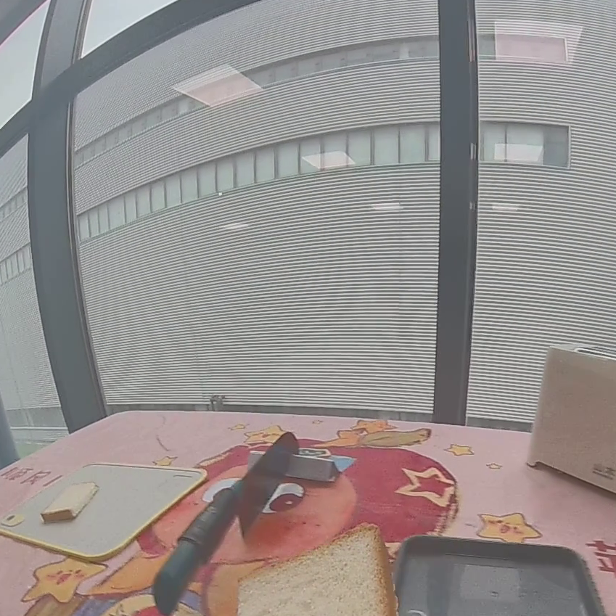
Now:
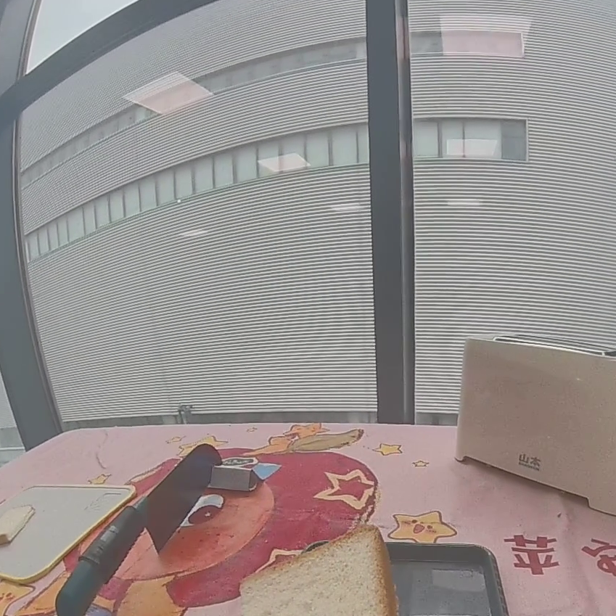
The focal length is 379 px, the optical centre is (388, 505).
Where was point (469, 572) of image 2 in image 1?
[561, 573]
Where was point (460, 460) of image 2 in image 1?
[532, 465]
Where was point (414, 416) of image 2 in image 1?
[466, 419]
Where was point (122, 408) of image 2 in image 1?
[169, 393]
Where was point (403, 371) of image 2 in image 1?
[460, 374]
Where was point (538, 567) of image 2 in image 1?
out of view
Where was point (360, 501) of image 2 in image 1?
[442, 499]
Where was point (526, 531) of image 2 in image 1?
[605, 537]
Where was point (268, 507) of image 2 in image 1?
[351, 499]
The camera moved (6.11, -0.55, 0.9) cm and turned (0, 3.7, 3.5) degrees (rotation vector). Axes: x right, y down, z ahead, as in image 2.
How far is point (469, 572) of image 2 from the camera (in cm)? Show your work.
Same point in image 1: (561, 573)
Lens distortion: too large to triangulate
Estimated depth ≈ 29.3 cm
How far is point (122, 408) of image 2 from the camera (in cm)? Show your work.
Same point in image 1: (169, 393)
Lens distortion: too large to triangulate
Estimated depth ≈ 118.3 cm
